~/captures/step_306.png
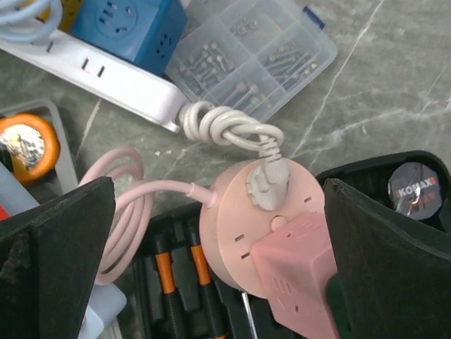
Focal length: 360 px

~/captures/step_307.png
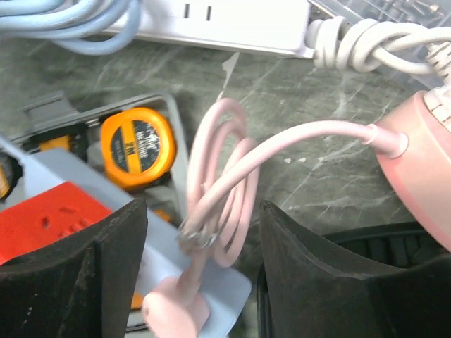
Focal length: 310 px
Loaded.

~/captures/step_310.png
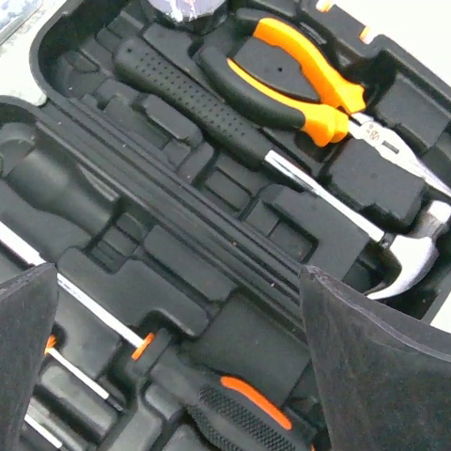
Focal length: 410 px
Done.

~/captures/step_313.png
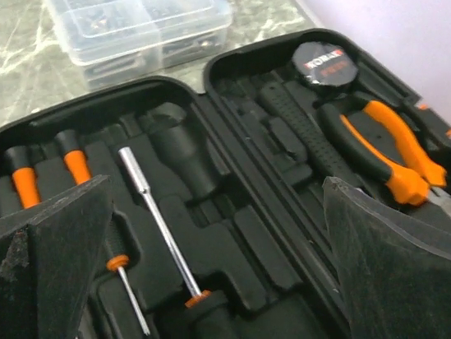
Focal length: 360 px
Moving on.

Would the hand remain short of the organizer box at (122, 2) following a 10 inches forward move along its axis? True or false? False.
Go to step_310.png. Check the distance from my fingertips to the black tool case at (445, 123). About 7.3 inches from the black tool case at (445, 123).
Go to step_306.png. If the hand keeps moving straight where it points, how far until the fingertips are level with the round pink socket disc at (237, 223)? 1.2 inches more.
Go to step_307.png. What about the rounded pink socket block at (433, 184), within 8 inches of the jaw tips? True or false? True.
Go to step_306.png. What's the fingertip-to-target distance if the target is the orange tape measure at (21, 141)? About 9.0 inches from the orange tape measure at (21, 141).
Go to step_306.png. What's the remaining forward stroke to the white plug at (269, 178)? Roughly 2.0 inches ahead of the tips.
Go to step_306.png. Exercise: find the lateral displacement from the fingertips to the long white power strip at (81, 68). Should be 3.9 inches left.
